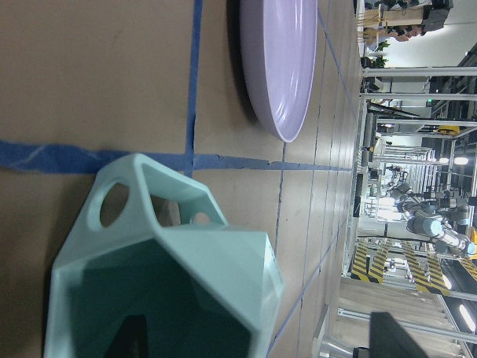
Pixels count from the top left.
How far must the end effector move forward until its tips are level with the lavender plate at [278, 27]?
228 mm.

Exercise: find the lateral displacement from the fingertips to the lavender plate at [278, 27].
37 mm right.

